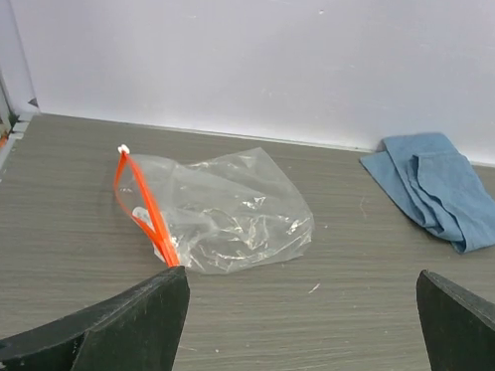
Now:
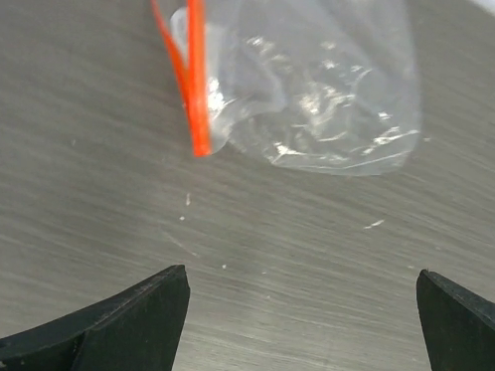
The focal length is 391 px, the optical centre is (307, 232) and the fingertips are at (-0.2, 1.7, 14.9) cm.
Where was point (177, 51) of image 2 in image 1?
[145, 224]
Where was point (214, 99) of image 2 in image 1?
[173, 240]
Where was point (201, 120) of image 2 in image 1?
[170, 250]
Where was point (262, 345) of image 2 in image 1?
out of view
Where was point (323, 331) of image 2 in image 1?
out of view
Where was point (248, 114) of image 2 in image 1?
[197, 241]
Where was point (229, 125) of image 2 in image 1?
[187, 251]
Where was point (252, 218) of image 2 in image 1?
[226, 312]
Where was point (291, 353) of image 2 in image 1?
out of view
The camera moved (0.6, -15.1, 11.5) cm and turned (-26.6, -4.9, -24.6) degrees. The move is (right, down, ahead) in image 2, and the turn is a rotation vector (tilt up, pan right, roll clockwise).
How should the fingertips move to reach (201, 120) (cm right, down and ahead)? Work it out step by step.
In image 1: (170, 250)
Lens distortion: small
With the camera's turn undone = (170, 250) rotated by (26.6, 4.9, 24.6) degrees = (238, 5)
Shift in y = 5 − 120 = -115 px
Pixels from centre = 5 − 232 = -227 px
Depth = (focal length × move down − pixels from centre × move ahead) / shift = (391 × (-15.1) − (-227) × 11.5) / (-115) = (-5904.1 − (-2610.5)) / (-115) = -3293.6 / (-115) = 28.6 cm
Right of the camera = (x − centre x) × depth / focal length = (201 − 307) × 28.6 / 391 = -7.8 cm
Down from the camera = (y − centre y) × depth / focal length = (120 − 232) × 28.6 / 391 = -8.2 cm
From the fingertips = (right, down, depth) − fingertips = (-7.8, -8.2, 28.6) − (-0.2, 1.7, 14.9) = (-7.6, -9.9, 13.7) cm
Would closing now pinch that exact spot? no
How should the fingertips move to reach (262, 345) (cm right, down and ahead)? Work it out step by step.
In image 1: out of view, so can't triangulate
Estimated depth ≈ 35.0 cm
Right of the camera = (x − centre x) × depth / focal length = (262 − 307) × 35.0 / 391 = -4.0 cm
Down from the camera = (y − centre y) × depth / focal length = (345 − 232) × 35.0 / 391 = 10.1 cm
From the fingertips = (right, down, depth) − fingertips = (-4.0, 10.1, 35.0) − (-0.2, 1.7, 14.9) = (-3.8, 8.4, 20.1) cm
Would closing now pinch that exact spot? no
